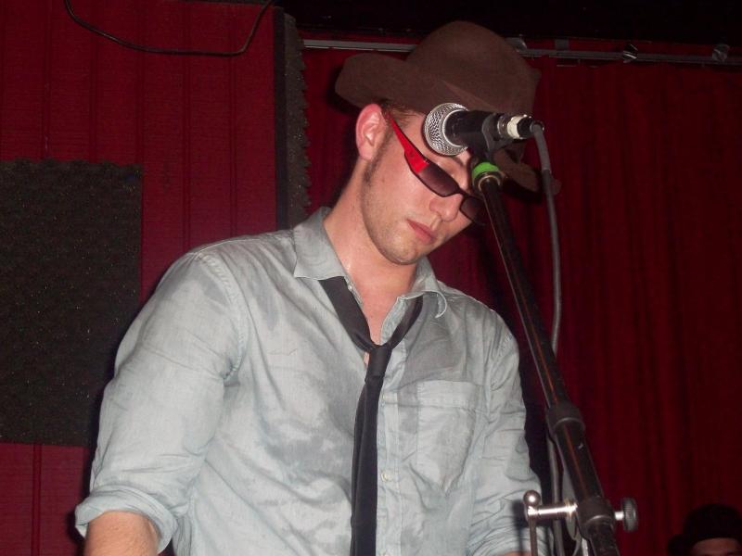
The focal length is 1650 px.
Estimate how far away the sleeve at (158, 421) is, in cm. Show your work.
Edge pixels: (210, 256), (109, 555)
True size parallel to the image plane ≈ 35.7 cm
Apparent size = sqrt((210 - 109)^2 + (555 - 256)^2) = 316 px
Distance = focal length * true size / apparent size = 1650 * 35.7 / 316 = 186.4 cm
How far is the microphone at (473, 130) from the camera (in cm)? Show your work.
Edge pixels: (424, 119), (532, 137)
True size parallel to the image plane ≈ 10.1 cm
Apparent size = sqrt((532 - 424)^2 + (137 - 119)^2) = 109 px
Distance = focal length * true size / apparent size = 1650 * 10.1 / 109 = 152.9 cm
